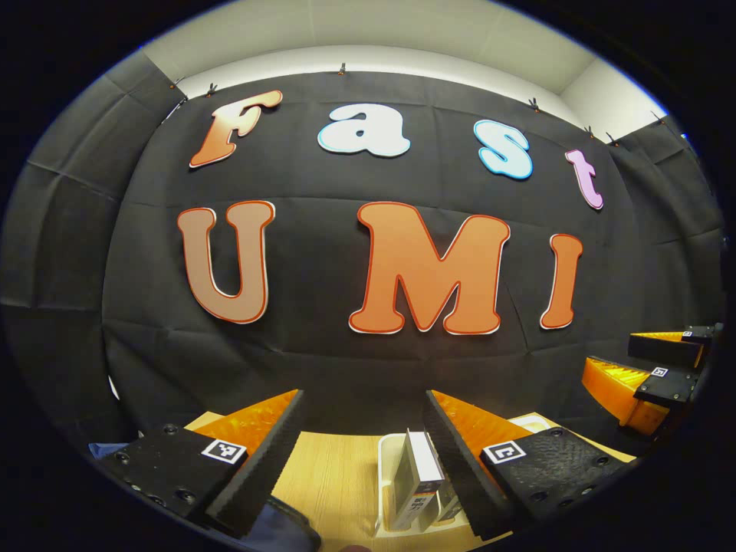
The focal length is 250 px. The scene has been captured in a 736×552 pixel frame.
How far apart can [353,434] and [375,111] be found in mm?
1079

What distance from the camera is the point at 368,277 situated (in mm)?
536

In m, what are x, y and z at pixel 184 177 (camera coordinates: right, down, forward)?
(-0.547, -0.342, 0.524)

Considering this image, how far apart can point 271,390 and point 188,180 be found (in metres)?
0.73

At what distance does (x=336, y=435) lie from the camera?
598 mm

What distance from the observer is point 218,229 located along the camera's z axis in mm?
523

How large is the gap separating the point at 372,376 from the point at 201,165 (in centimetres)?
82.8

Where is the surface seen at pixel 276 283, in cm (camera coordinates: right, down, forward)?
(-21.0, 1.8, 53.2)

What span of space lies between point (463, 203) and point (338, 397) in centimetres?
65.0

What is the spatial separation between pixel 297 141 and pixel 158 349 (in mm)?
801

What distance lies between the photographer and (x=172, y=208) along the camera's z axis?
51.8 centimetres

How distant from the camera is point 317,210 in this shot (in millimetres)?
541

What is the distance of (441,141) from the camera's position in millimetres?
559

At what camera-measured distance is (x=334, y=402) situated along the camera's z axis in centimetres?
57.2

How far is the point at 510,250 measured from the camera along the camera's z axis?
1.811 ft

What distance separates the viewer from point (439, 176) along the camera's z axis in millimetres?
555

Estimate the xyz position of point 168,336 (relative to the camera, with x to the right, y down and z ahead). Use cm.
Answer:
(-58.2, 19.8, 51.6)

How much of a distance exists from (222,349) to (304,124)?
0.75 m
